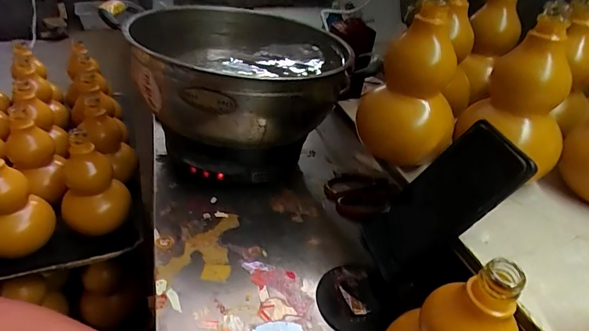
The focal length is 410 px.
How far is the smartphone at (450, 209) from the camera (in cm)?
37.6
